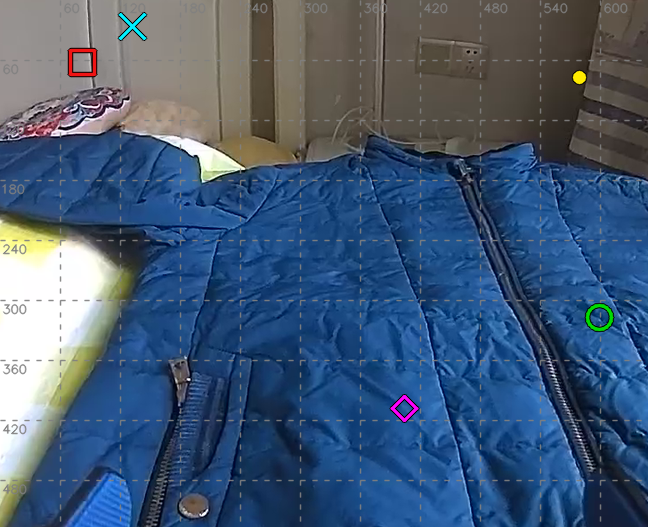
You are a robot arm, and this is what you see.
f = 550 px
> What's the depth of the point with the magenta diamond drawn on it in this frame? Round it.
10 inches
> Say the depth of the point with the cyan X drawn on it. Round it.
45 inches
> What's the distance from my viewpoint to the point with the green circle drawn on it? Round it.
12 inches
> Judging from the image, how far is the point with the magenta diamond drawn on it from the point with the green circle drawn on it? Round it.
6 inches
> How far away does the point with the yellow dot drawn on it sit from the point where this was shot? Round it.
48 inches
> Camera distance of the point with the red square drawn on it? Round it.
47 inches
